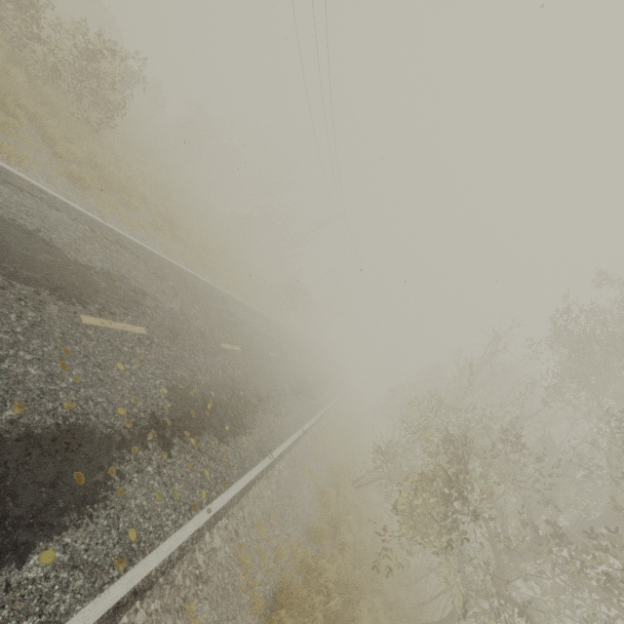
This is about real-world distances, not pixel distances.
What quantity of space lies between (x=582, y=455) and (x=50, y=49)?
69.8ft

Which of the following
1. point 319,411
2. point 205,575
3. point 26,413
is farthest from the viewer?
point 319,411

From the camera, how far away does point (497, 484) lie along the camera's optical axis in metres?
7.95

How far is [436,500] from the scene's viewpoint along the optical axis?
26.7 feet

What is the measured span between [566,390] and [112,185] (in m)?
17.9

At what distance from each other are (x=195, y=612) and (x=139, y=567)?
3.82 ft

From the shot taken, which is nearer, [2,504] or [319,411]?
[2,504]

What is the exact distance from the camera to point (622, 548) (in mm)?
5957

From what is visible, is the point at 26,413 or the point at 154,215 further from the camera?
the point at 154,215

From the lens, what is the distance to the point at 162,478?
15.3 feet

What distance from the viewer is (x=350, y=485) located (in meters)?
13.3

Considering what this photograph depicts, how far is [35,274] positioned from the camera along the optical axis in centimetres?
476

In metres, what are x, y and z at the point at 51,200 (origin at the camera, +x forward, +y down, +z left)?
(6.51, -2.33, 5.44)

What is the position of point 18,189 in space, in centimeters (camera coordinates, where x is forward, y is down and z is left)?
(573, -225, 540)

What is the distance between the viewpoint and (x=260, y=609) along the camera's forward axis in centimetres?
513

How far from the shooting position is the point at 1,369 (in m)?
3.48

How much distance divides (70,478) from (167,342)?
3.74m

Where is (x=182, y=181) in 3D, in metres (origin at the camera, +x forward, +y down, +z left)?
(22.73, -9.48, 9.41)

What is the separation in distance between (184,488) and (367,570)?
719cm

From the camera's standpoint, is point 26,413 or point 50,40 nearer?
point 26,413

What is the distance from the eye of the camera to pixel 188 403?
638cm

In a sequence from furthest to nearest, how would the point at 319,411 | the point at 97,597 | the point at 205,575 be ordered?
the point at 319,411, the point at 205,575, the point at 97,597
